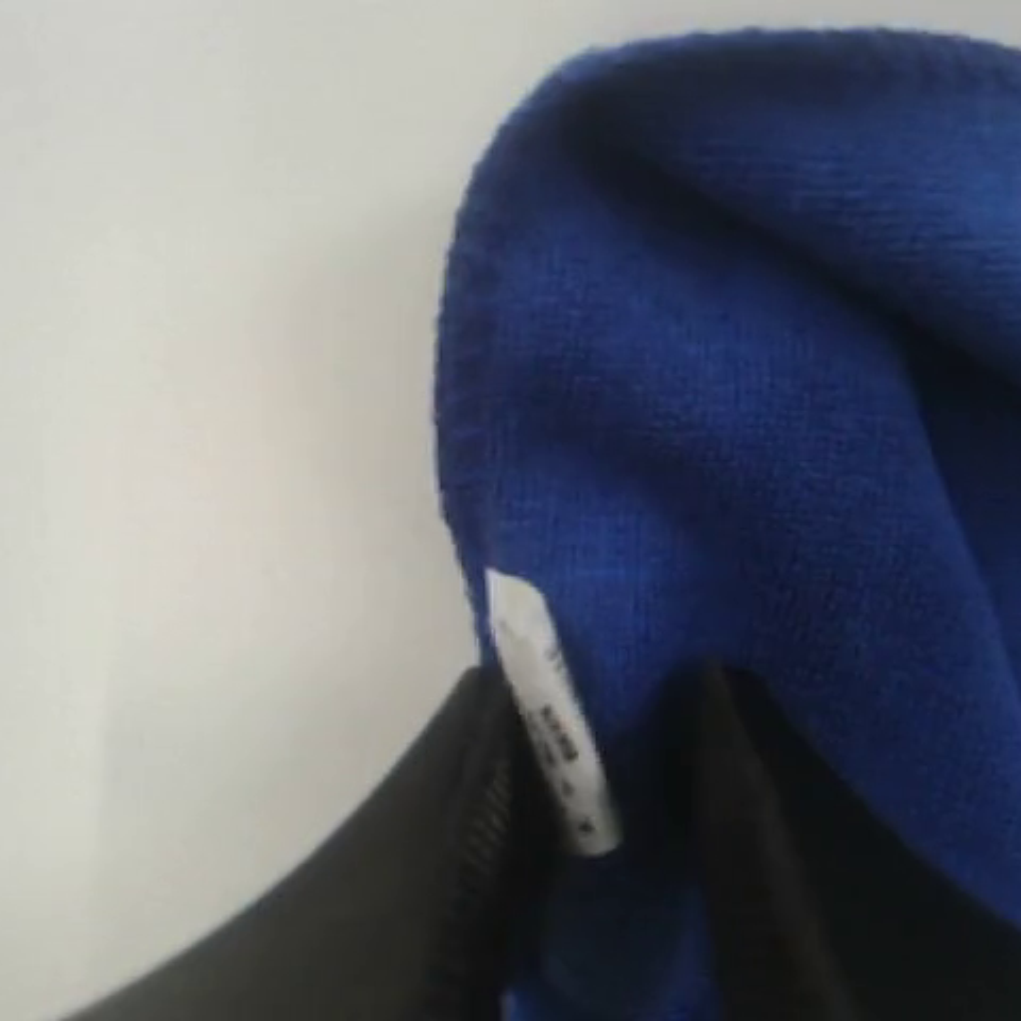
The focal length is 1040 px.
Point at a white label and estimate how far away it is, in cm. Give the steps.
Location: (522, 626)
Endpoints: (503, 574), (600, 853)
Size in pixels = √((600 - 503)² + (853 - 574)²) = 295 px
Actual size ≈ 3.0 cm
Distance = focal length × actual size / size in pixels = 1040 × 3.0 / 295 = 10.6 cm
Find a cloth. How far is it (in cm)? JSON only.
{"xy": [858, 349], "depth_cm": 11.9}
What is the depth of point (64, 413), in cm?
12.5
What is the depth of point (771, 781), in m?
0.09
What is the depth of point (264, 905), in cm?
7.2
